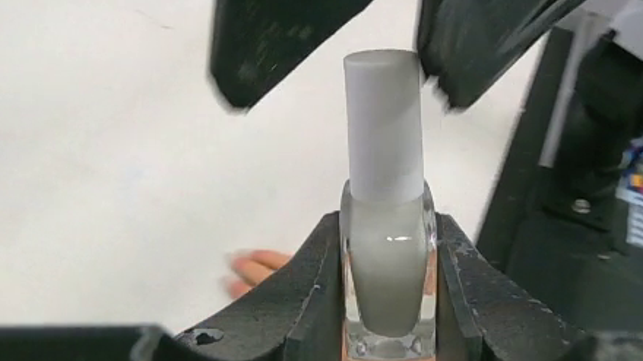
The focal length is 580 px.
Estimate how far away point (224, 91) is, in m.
0.13
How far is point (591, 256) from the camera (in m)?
0.52
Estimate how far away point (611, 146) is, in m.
0.56
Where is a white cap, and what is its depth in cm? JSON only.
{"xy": [383, 78], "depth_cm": 11.4}
